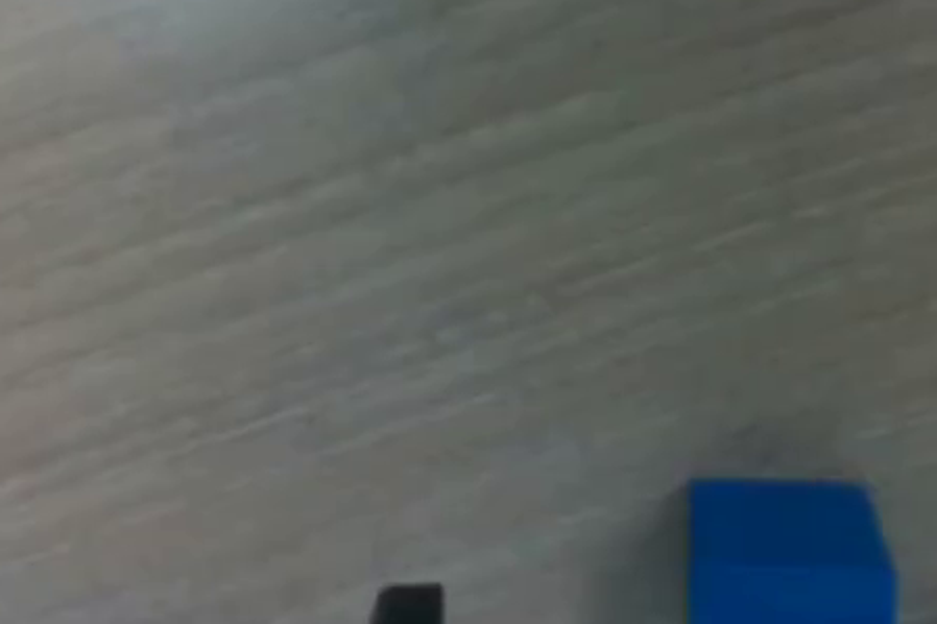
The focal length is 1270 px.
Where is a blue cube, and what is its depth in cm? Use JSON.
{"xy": [791, 577], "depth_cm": 16.2}
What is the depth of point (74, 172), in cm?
18.7
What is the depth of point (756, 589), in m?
0.163
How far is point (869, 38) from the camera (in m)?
0.175
